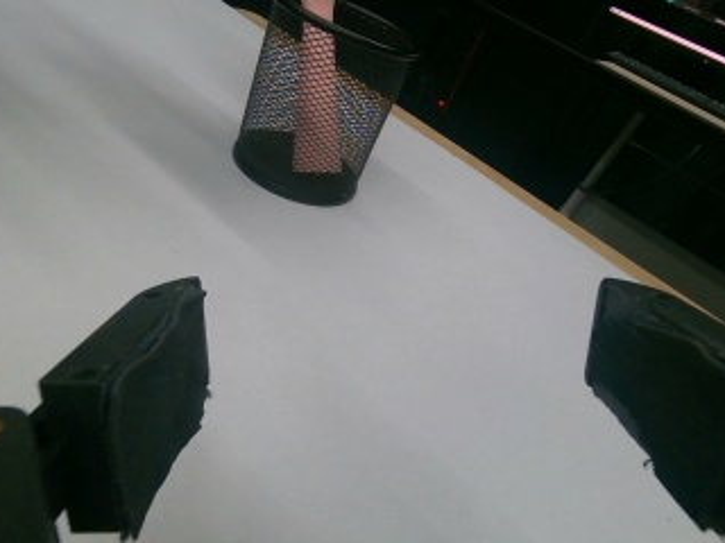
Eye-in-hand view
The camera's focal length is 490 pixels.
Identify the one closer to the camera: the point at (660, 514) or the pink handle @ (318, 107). the point at (660, 514)
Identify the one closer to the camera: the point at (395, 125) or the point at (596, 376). the point at (596, 376)
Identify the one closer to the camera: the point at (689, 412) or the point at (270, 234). the point at (689, 412)
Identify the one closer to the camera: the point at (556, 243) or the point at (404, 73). the point at (404, 73)
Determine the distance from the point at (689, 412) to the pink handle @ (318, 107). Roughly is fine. about 230 millimetres
